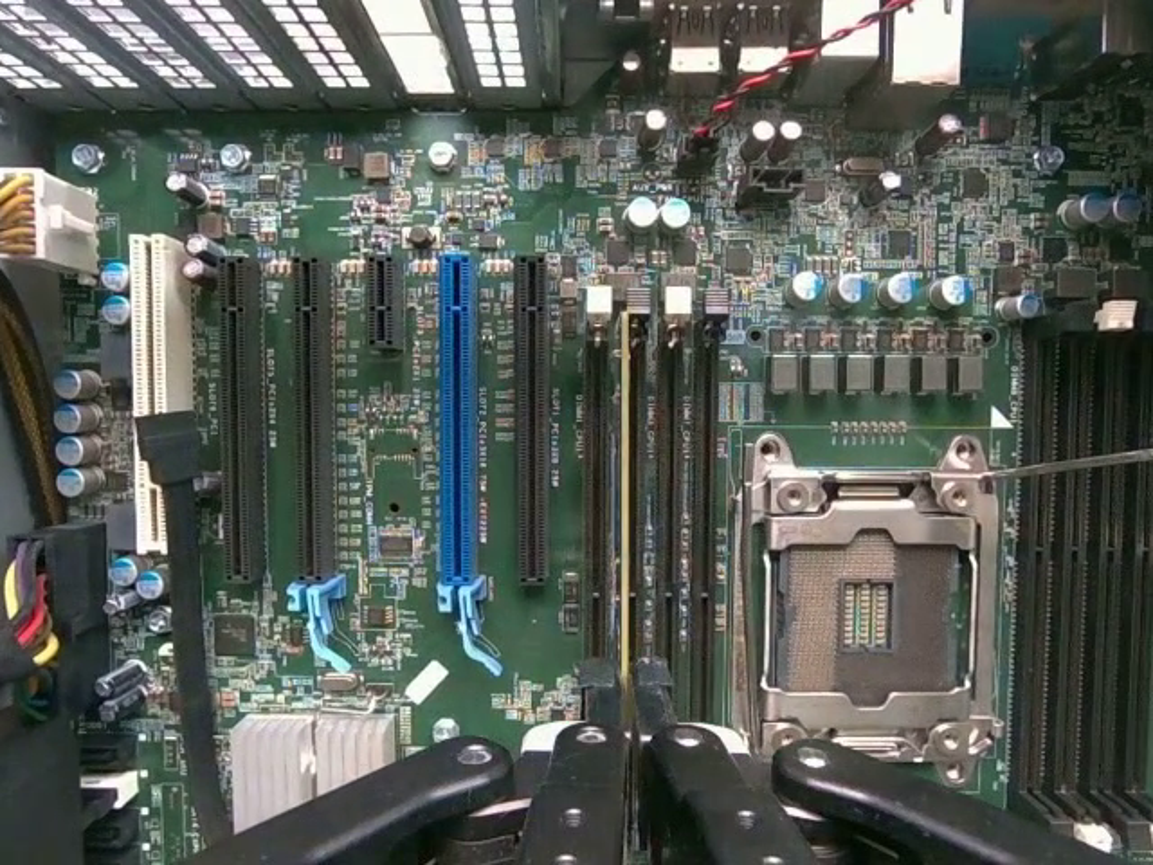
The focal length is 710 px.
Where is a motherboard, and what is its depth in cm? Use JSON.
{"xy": [553, 391], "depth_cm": 20.1}
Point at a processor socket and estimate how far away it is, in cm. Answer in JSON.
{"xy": [874, 566], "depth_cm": 20.0}
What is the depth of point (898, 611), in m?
0.201
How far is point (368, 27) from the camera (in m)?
0.157
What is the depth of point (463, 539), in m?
0.194
